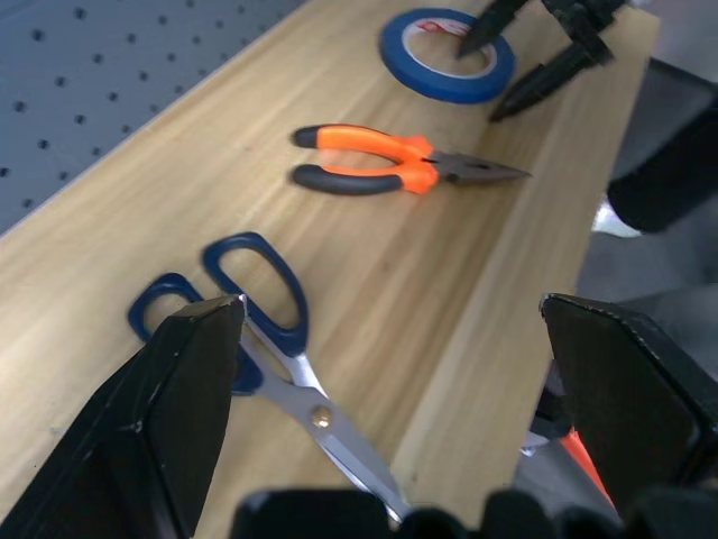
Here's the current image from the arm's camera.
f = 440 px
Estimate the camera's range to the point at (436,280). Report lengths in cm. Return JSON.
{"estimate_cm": 27.4}
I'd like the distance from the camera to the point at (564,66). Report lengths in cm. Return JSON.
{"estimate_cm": 29.3}
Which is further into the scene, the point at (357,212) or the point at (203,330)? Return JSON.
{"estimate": "point at (357,212)"}
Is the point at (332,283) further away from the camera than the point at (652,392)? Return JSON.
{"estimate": true}
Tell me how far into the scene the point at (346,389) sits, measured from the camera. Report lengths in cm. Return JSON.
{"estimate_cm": 23.5}
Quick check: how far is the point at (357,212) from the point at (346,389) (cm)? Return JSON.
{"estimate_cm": 11.4}
